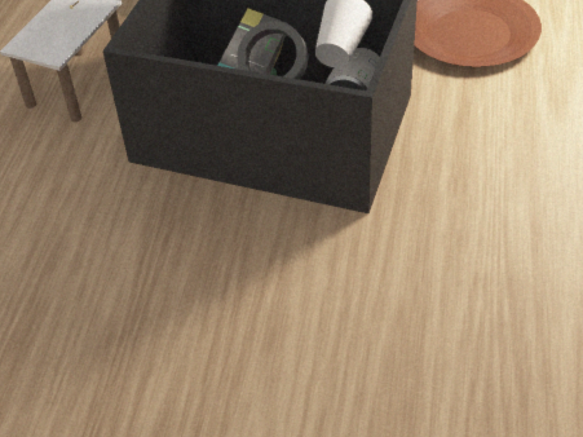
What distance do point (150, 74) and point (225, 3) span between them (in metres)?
0.256

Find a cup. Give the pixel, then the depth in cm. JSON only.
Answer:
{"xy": [341, 29], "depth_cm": 130.0}

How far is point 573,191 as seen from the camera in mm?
1345

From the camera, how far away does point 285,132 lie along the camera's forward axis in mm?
1261

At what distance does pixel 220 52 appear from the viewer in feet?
5.030

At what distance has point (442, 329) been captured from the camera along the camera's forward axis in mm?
1201

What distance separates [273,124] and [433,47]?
0.425 m

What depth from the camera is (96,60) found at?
5.215ft

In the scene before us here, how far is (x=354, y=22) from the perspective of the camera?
131.1 centimetres

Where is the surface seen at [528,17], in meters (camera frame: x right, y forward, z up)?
(0.396, 1.584, 0.339)

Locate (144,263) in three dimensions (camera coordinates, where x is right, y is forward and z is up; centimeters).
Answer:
(-20.5, 128.7, -6.2)

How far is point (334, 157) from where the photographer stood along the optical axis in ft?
4.157

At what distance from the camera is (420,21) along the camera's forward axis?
1.598m
